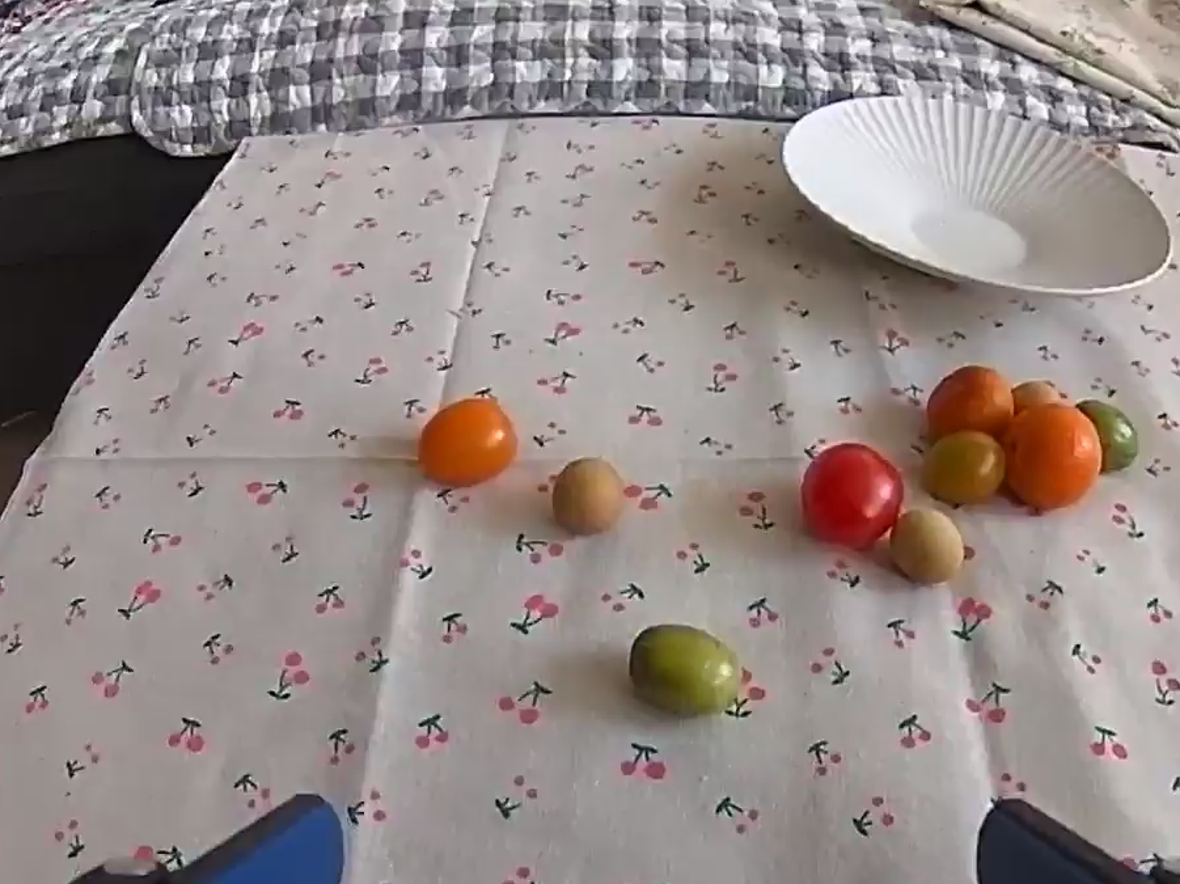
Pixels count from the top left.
Query: For a two-finger grasp, how wide is the green fruit? Use centimeters.
Result: About 3.5 cm, judging by the image.
Query: What depth does the camera see the green fruit at? Use centimeters.
Result: It's about 29.6 cm away.
